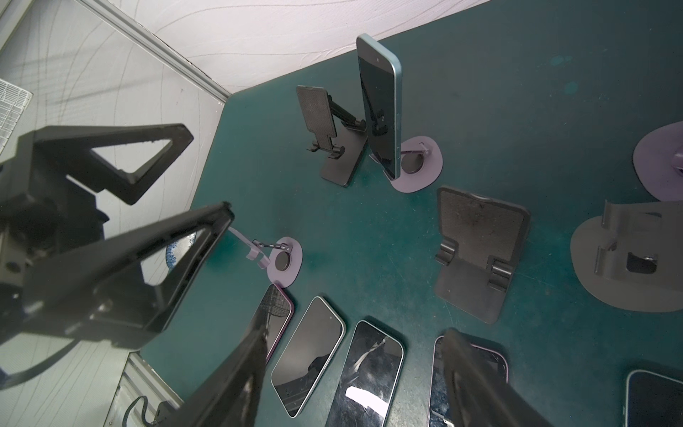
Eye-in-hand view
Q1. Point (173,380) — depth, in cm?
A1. That's 50.6 centimeters.

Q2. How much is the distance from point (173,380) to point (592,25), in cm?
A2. They're about 90.1 centimeters apart.

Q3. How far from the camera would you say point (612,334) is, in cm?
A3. About 21.1 centimeters from the camera.

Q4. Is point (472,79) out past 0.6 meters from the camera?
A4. No

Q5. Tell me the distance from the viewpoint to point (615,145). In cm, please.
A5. I'd estimate 24.8 centimeters.

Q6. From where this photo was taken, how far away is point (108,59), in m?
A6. Estimated at 0.571 meters.

